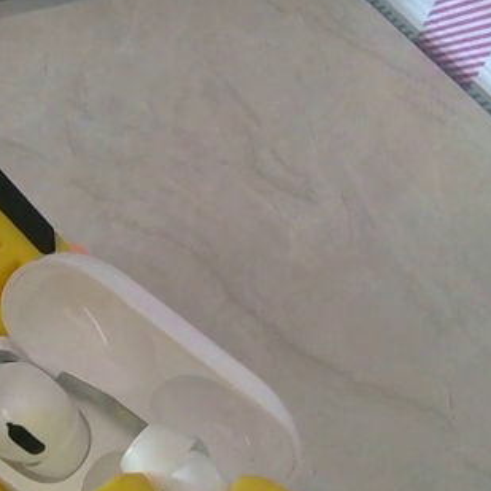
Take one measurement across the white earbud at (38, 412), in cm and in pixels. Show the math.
True size ≈ 1.5 cm
Endpoints: (4, 458), (58, 386)
Size in the image = sqrt((58 - 4)^2 + (458 - 386)^2) = 90 px
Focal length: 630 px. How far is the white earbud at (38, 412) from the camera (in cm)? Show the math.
Distance from the camera = focal length * true size / size in the image = 630 * 1.5 / 90 = 10.5 cm
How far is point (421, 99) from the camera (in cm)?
61.5
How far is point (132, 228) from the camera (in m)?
0.483
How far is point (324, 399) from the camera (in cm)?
42.2
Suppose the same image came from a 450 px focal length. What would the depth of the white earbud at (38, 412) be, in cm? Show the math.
Distance from the camera = focal length * true size / size in the image = 450 * 1.5 / 90 = 7.5 cm
